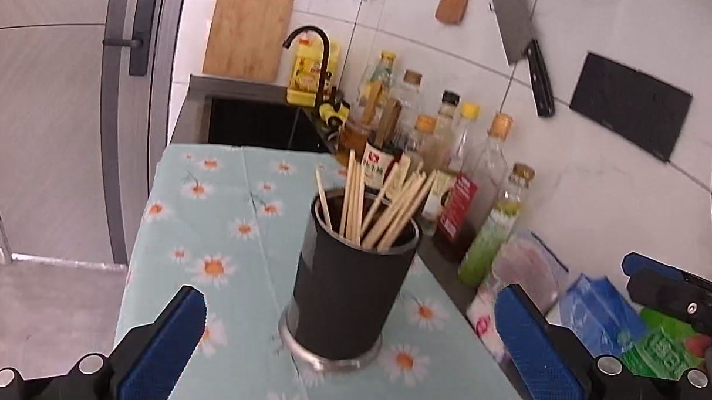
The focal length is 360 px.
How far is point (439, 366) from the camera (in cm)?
38.6
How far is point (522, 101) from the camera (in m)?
0.53
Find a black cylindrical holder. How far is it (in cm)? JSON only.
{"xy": [346, 289], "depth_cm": 30.8}
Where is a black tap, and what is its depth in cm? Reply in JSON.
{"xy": [323, 72], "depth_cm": 109.8}
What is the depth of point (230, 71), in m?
1.12
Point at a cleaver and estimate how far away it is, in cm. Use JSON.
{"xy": [509, 3], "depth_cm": 53.2}
